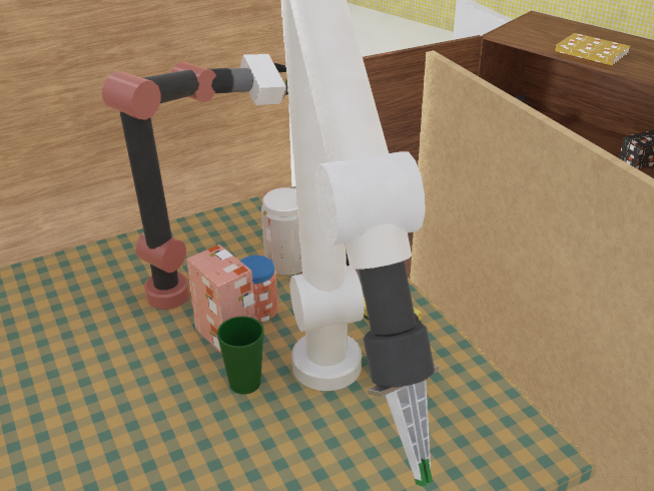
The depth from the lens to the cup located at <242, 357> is 1.20 m.
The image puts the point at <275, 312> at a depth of 1.41 m.
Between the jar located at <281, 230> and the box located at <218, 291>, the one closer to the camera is the box.
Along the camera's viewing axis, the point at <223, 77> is 1.48 m out.
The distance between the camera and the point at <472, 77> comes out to 1.66 m.
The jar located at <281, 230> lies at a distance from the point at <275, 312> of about 0.15 m.
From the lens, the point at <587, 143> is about 1.42 m away.
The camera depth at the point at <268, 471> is 1.14 m.
